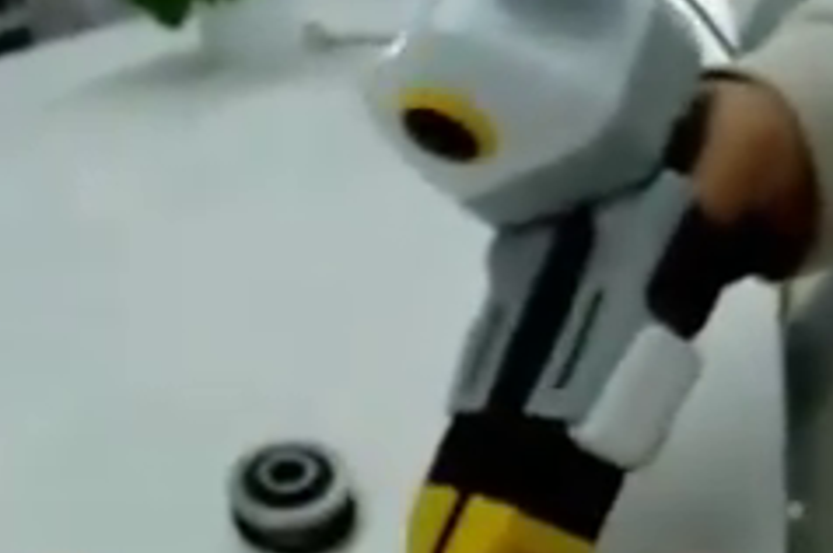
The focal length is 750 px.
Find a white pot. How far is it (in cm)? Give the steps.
Pixel: (253, 29)
Edge pixels: (197, 17), (302, 17)
Size in pixels = 302 - 197 = 105 px
Actual size: about 13.3 cm
Distance = focal length * actual size / size in pixels = 750 * 13.3 / 105 = 95.0 cm
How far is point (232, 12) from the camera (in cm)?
87.7
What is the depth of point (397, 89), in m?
0.19
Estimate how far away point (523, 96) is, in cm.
17.0
